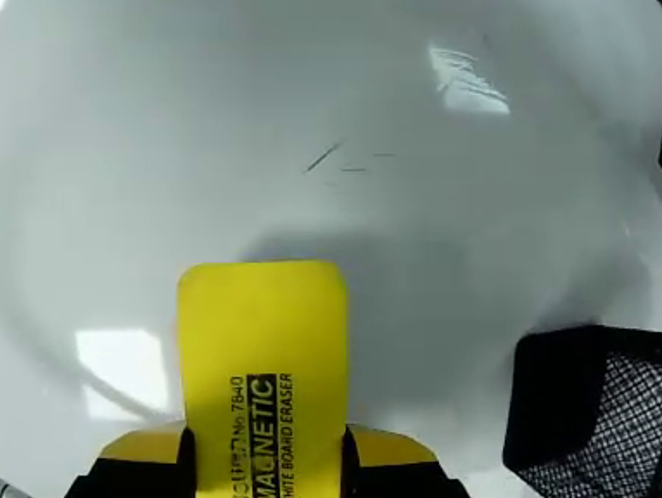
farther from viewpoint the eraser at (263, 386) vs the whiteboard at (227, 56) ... whiteboard
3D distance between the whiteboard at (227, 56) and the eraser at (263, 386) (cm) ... 15
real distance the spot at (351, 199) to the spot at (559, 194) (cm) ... 12
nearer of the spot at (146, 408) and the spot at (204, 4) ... spot at (146, 408)
